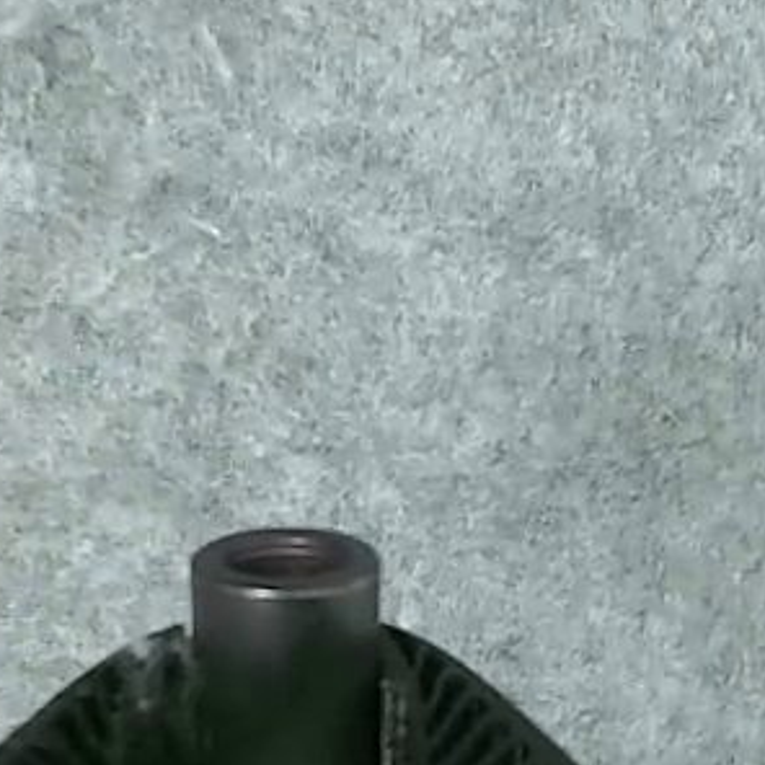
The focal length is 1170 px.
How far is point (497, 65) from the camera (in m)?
0.204
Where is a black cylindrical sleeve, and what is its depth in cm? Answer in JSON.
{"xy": [288, 758], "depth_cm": 12.5}
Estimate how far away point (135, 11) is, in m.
0.194
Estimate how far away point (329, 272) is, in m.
0.206
